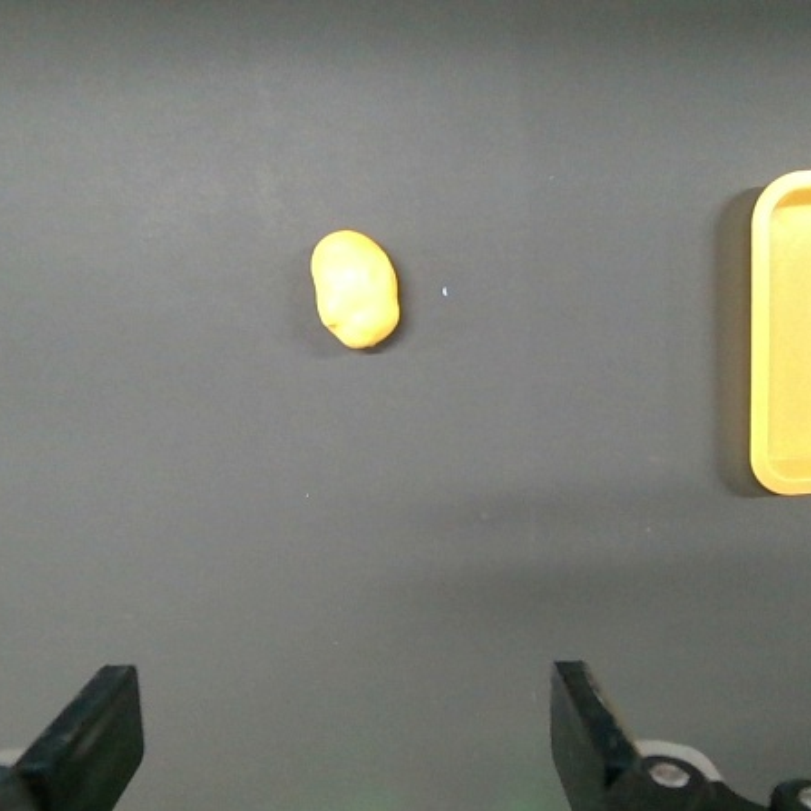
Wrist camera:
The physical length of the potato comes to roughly 10 cm.
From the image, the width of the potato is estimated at 7 cm.
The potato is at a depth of 55 cm.
